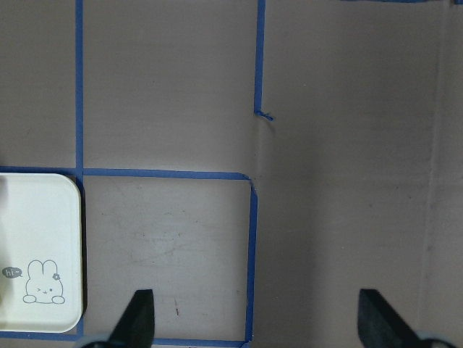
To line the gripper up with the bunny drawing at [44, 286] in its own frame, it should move 28 cm left and 13 cm down.
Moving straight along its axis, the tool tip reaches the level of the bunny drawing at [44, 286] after 30 cm.
